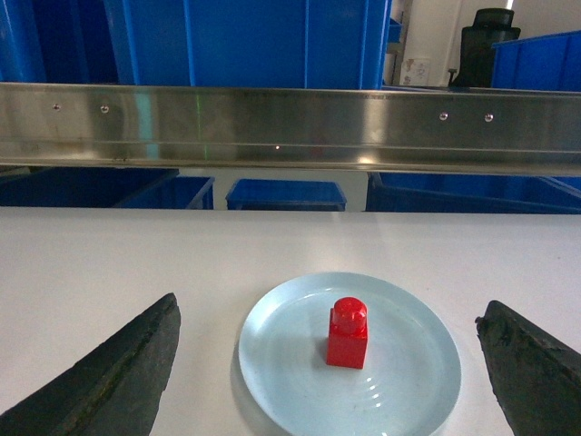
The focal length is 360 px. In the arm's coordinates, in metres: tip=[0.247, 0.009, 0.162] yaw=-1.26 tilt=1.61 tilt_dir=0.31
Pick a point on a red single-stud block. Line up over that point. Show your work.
Red single-stud block: pixel (347, 333)
Where the gripper would land: below the picture
Error right in the picture ~ 0.032 m
Error up in the picture ~ 0.138 m
Picture right, in the arm's axes = (cos(yaw), sin(yaw)) = (cos(-1.26), sin(-1.26)) = (0.306, -0.952)
Picture up, in the arm's axes = (-sin(yaw), cos(yaw)) = (0.952, 0.306)
Move = error right * picture right + error up * picture up = 0.032 * (0.306, -0.952) + 0.138 * (0.952, 0.306) = (0.141, 0.012) m
Target = tip + move = (0.247, 0.009) + (0.141, 0.012) = (0.388, 0.021) m
Distance to move = sqrt(0.141**2 + 0.012**2) = 0.142 m
Already lined up (within 0.02 m)? 0.142 >= 0.02, so no
